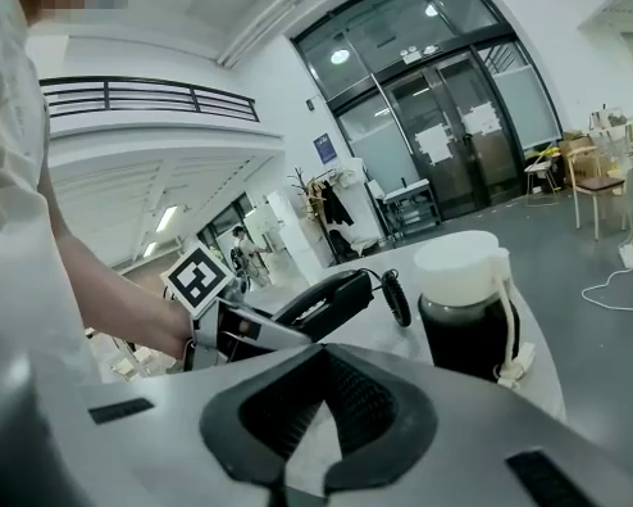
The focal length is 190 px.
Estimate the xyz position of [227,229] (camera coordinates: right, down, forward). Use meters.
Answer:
(-2.129, -0.567, 4.415)

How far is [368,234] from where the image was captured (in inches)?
121.17

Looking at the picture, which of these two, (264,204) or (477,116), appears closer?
(477,116)

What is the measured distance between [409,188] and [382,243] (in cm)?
97.1

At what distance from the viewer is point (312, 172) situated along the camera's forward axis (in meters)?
3.17

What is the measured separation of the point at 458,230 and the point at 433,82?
228.4 cm

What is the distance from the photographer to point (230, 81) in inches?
110.44

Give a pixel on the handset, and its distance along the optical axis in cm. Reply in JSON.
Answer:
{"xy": [314, 293], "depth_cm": 25.1}

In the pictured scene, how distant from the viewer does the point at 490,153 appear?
2.03 meters

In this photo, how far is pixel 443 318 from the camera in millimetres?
127

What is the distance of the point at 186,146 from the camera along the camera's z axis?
182.7 centimetres

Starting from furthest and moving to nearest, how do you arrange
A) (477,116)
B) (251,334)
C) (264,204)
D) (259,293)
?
1. (264,204)
2. (477,116)
3. (259,293)
4. (251,334)

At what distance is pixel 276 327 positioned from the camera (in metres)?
0.21

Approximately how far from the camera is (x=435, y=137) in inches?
92.70

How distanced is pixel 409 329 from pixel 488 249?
218 mm

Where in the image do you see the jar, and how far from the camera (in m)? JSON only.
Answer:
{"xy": [467, 303], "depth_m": 0.113}

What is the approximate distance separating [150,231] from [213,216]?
141.9 centimetres

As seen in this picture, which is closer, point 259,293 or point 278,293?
point 278,293

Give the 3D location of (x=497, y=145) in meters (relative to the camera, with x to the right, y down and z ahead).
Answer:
(2.644, -1.565, 1.928)
